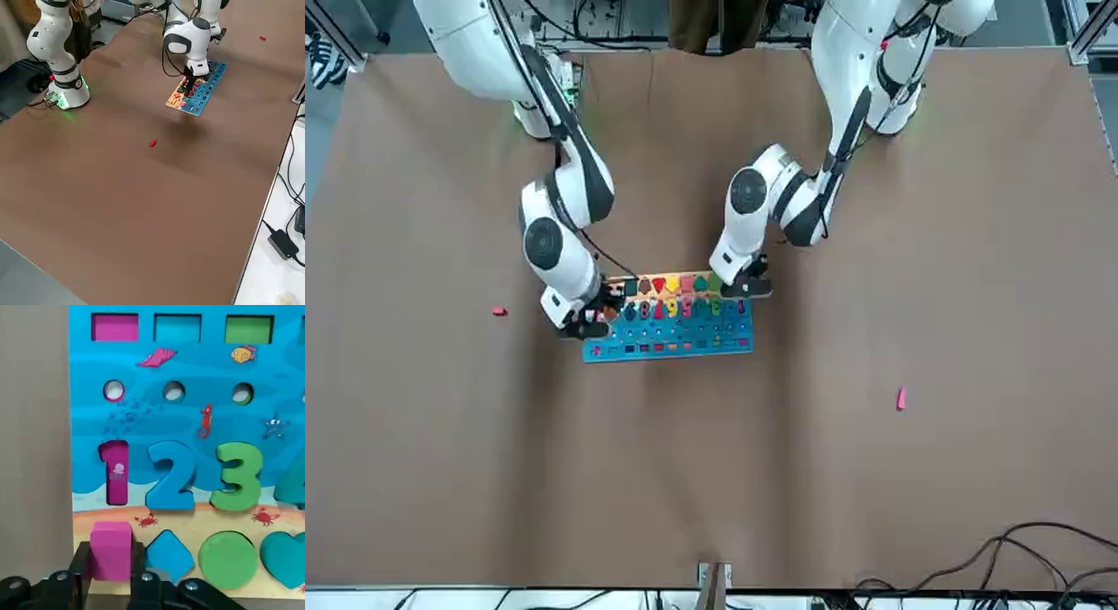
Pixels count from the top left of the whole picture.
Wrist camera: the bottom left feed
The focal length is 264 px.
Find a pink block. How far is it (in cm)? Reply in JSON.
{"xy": [110, 541], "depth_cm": 14.6}
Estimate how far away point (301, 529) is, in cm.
15.8
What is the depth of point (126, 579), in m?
0.149
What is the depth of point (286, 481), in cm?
14.7
